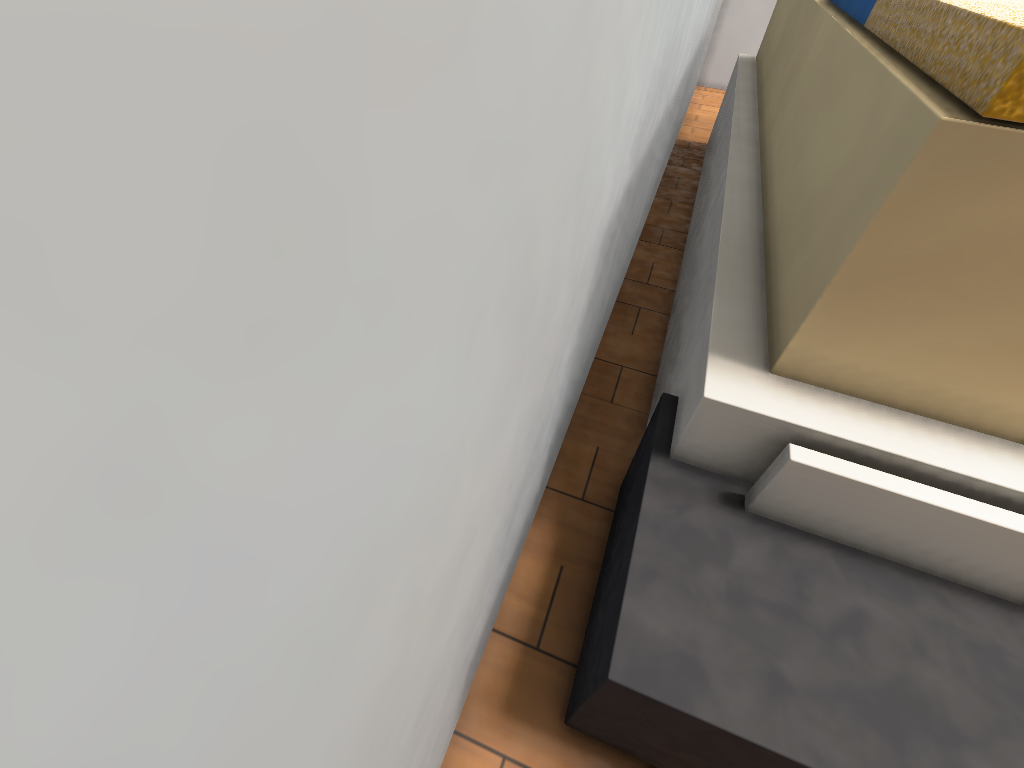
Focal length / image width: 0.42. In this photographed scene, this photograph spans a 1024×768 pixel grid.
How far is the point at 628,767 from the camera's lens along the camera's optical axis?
482 millimetres

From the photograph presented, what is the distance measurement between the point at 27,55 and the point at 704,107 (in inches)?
114.63

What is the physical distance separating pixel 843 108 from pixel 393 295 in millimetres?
613

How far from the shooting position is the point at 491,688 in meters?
0.522

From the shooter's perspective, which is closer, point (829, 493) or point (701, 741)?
point (701, 741)

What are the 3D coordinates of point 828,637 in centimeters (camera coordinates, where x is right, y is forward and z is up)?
(26.4, 37.8, -21.1)

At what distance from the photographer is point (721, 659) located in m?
0.361

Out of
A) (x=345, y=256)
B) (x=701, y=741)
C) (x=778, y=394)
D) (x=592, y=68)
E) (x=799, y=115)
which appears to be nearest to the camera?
(x=345, y=256)

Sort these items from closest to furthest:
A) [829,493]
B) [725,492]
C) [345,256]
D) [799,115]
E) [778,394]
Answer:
[345,256]
[829,493]
[778,394]
[725,492]
[799,115]

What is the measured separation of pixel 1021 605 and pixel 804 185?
1.532 ft

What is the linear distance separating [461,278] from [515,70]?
5.1 cm

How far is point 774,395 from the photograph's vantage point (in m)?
0.431

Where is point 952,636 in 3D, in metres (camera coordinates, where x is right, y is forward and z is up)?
(0.375, 0.386, -0.215)

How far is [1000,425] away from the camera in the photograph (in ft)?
1.326

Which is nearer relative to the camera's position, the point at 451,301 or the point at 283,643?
the point at 283,643

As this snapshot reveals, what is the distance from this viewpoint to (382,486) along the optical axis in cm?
11.1

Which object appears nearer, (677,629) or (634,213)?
(677,629)

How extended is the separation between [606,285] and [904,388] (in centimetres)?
34.5

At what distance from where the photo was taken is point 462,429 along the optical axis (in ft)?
0.533

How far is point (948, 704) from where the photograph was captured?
0.350 meters

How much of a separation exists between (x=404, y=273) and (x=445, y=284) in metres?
0.021

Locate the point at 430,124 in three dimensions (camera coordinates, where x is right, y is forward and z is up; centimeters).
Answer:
(-1.5, 8.2, 4.7)

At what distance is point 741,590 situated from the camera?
400mm
